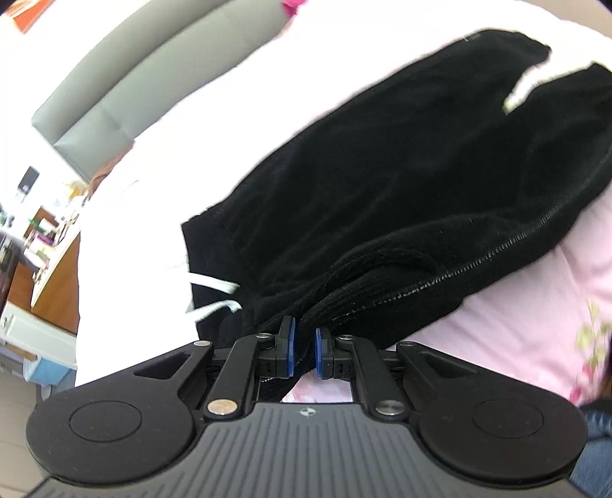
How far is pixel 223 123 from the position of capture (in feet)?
1.891

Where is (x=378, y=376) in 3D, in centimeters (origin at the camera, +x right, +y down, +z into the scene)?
(1.9, 3.4, 7.4)

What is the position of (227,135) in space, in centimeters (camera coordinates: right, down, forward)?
(-17.6, -25.5, 54.3)

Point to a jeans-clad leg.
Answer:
(597, 452)

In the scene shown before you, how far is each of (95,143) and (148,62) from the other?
0.410 m

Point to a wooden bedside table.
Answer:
(54, 262)

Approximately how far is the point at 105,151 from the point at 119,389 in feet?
4.205

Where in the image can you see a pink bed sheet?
[536,330]

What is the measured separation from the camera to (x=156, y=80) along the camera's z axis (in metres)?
0.842

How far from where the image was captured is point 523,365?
0.569 feet

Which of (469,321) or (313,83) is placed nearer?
(469,321)

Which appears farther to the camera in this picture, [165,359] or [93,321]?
[93,321]

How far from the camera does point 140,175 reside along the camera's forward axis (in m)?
0.663

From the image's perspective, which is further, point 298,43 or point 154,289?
point 298,43

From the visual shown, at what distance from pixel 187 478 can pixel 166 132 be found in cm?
90.4

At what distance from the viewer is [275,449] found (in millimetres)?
48

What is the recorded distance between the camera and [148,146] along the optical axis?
0.737m

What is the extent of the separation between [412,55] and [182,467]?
0.632 metres

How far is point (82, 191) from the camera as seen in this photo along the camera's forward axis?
1081 mm

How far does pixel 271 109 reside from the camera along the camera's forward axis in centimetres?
51.2

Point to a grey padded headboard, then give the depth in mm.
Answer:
(126,77), 800 mm
